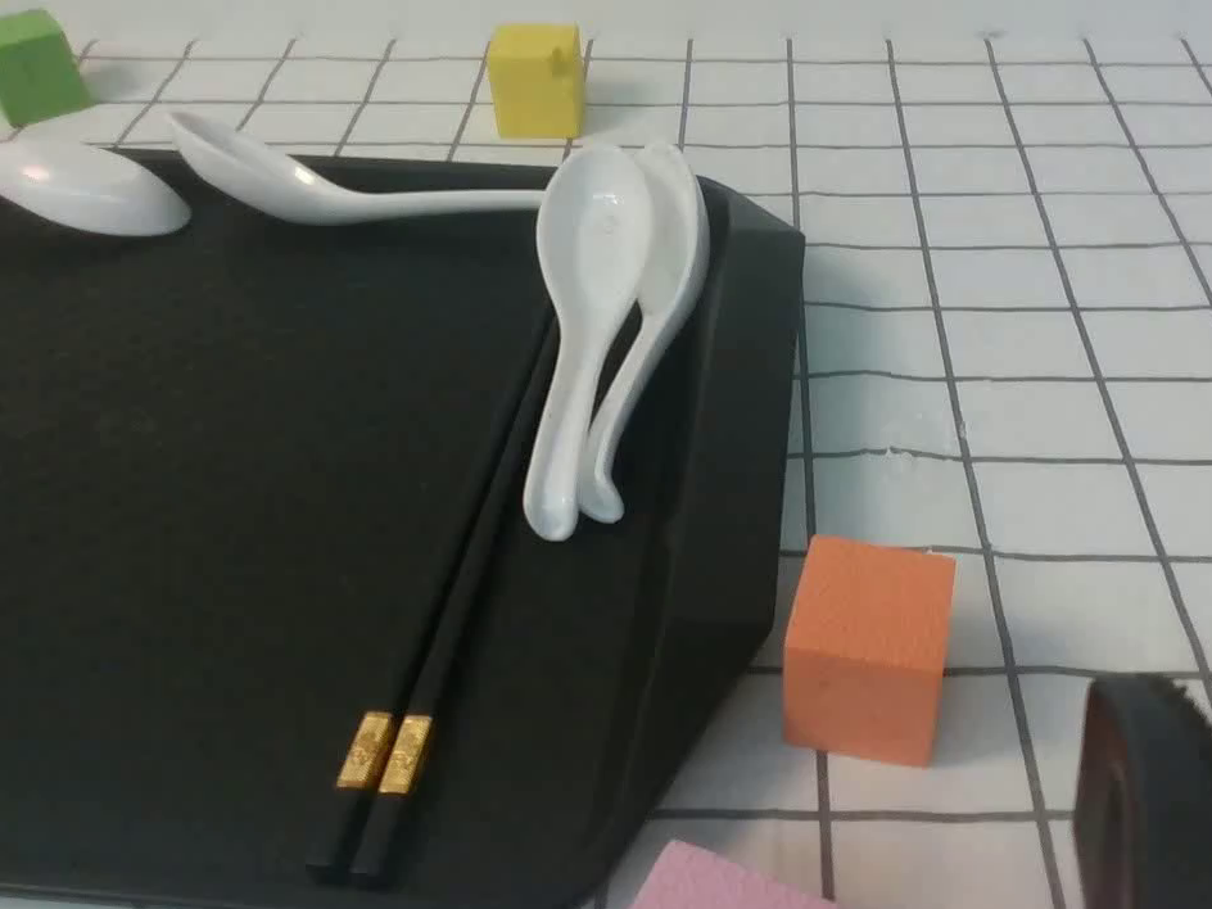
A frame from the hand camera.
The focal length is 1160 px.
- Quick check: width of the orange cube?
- Looks like 35 millimetres.
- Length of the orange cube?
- I'd put the orange cube at 50 millimetres.
